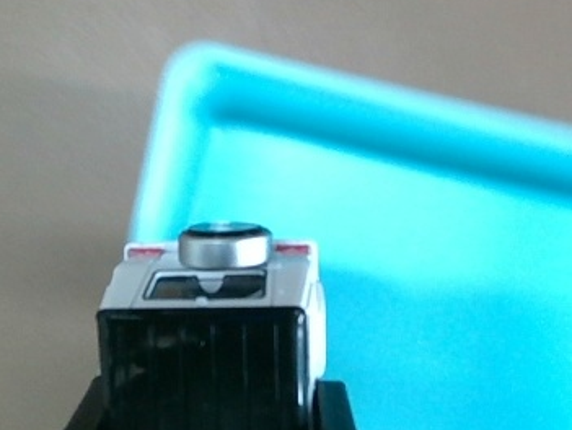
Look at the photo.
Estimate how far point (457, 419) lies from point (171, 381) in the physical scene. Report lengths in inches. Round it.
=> 9 inches.
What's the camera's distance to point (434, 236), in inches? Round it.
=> 13 inches.
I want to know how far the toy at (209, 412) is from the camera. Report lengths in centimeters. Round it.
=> 14 centimeters.
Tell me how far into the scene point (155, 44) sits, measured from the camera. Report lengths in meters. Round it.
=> 0.31 meters.
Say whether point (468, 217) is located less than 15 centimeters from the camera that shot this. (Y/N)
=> N.
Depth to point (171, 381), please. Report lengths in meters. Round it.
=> 0.14 meters.
